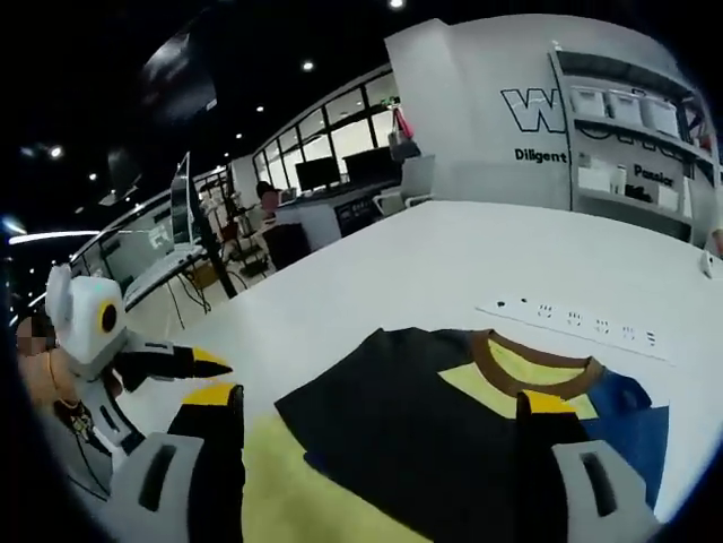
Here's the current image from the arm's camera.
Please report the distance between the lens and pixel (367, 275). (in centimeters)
Pixel (367, 275) sits about 43cm away.
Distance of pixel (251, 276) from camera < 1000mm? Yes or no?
No
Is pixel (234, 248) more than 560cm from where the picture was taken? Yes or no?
No
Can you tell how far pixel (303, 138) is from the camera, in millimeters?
Its depth is about 4158mm.
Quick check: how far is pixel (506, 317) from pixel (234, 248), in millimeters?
I get 4647mm.
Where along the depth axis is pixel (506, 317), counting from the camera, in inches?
Estimated at 10in.
